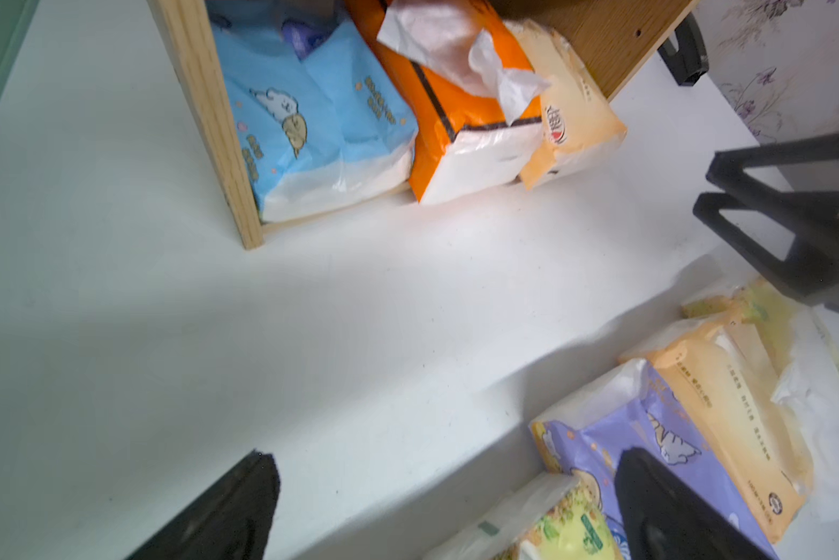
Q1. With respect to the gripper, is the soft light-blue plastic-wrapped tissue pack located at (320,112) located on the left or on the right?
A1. The answer is left.

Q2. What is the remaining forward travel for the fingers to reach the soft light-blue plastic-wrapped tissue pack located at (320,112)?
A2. About 15.5 cm.

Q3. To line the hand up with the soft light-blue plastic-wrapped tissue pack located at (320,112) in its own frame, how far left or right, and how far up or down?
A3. You'd move 7.3 cm to the left and 6.7 cm up.

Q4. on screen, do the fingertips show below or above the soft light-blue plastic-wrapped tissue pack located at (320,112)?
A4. In the picture, the fingertips are below the soft light-blue plastic-wrapped tissue pack located at (320,112).

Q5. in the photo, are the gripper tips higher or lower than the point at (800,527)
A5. The gripper tips are higher in the photo.

